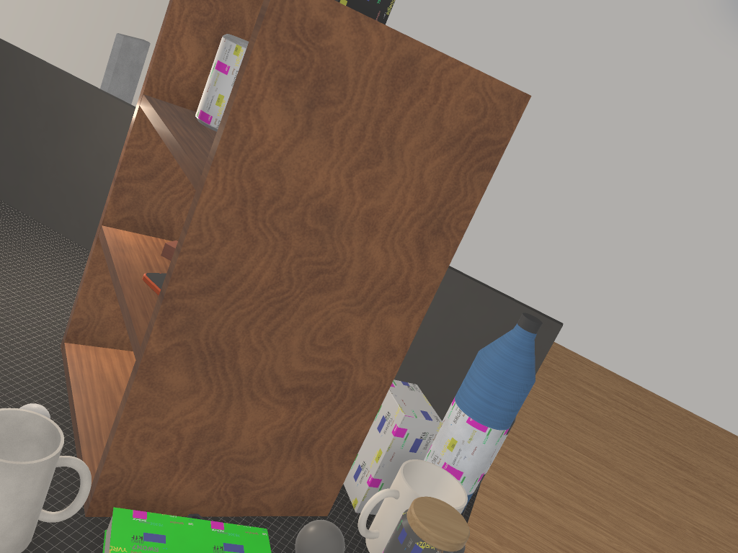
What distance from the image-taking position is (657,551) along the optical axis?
2.928m

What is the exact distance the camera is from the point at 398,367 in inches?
32.39

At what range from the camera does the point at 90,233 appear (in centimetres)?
155.0

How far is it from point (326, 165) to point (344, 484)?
1.632ft

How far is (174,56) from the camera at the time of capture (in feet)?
2.841

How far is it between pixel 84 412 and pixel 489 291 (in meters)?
0.743

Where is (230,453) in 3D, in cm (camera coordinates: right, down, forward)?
(-15.4, 19.7, 77.1)

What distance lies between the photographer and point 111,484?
71.9 centimetres

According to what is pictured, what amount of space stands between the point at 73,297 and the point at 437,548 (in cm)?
73.7

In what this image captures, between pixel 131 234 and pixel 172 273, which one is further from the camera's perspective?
pixel 131 234

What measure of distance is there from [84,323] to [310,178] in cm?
49.5

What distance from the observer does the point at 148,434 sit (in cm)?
71.1

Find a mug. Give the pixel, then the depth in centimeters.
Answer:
[32,477], 61.0 centimeters

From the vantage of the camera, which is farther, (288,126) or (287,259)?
(287,259)

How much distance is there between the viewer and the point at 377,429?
3.027ft

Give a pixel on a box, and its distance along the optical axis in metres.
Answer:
[392, 443], 0.887 metres

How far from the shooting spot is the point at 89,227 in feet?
5.081

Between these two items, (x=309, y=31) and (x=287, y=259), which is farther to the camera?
(x=287, y=259)

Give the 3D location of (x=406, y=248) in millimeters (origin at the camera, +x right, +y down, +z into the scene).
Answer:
(40, -31, 746)
